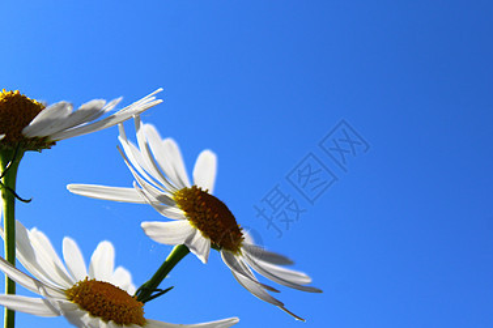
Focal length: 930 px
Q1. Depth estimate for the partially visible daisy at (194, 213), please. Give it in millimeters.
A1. 183 millimeters, roughly.

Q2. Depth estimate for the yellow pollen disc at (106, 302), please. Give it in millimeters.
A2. 162 millimeters, roughly.

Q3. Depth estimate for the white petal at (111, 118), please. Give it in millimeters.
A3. 170 millimeters, roughly.

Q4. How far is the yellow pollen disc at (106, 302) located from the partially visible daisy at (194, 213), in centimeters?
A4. It's about 2.9 centimeters.

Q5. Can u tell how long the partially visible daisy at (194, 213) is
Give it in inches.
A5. I'd say 2.0 inches.

